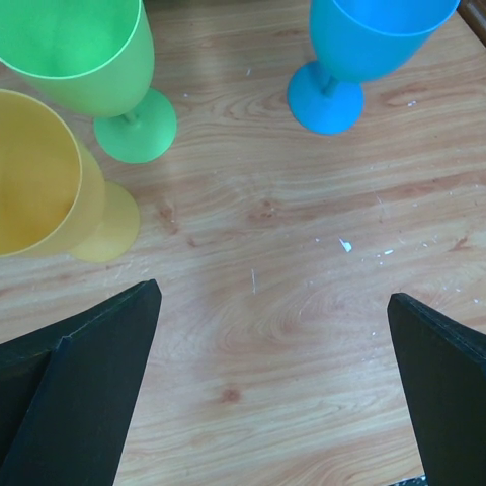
### With the least rotation, the arm should get the blue goblet at (363,39) off the edge of the image. Should the camera yaw right or left?
left

### If a robot asked for the item further left, in the camera's view, chose wrongly, which did it take, the green cup at (82,51) or the blue goblet at (363,39)?
the blue goblet

